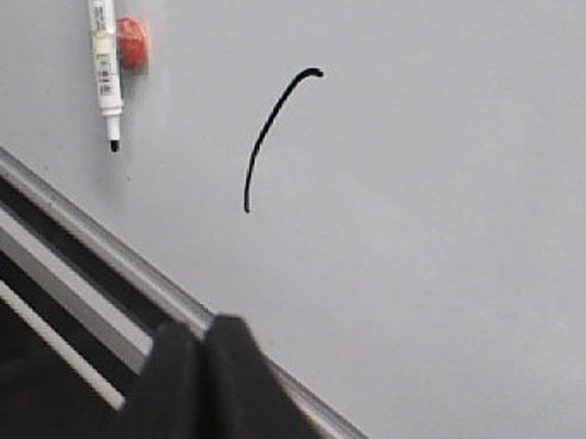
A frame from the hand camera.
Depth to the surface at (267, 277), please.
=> 43.1cm
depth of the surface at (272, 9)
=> 39.2cm
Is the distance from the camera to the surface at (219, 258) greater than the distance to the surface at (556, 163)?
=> yes
